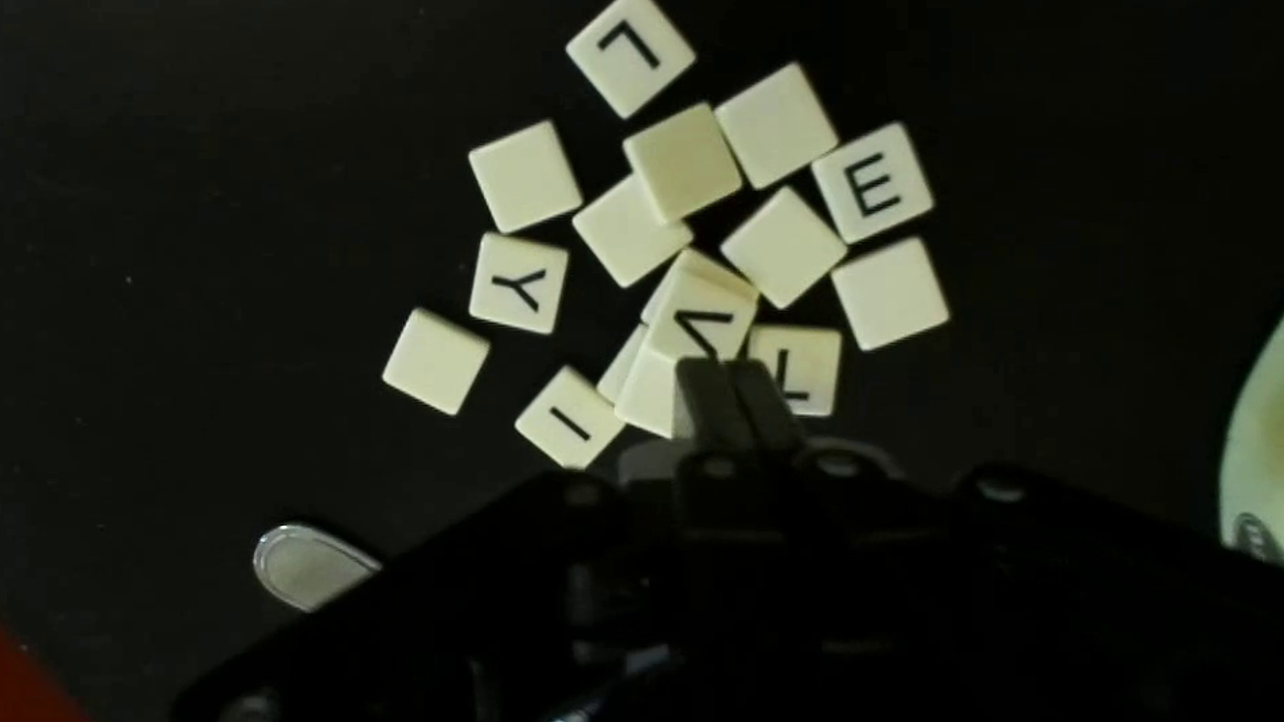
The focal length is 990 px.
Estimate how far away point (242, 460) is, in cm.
23.4
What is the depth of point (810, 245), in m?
0.20
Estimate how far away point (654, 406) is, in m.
0.21
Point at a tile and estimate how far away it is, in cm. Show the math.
Position in the image: (628, 51)
Endpoints: (593, 84), (667, 19)
Size in the image = sqrt((667 - 593)**2 + (84 - 19)**2) = 98 px
Real size ~ 1.9 cm
Depth = focal length * real size / size in the image = 990 * 1.9 / 98 = 19.2 cm
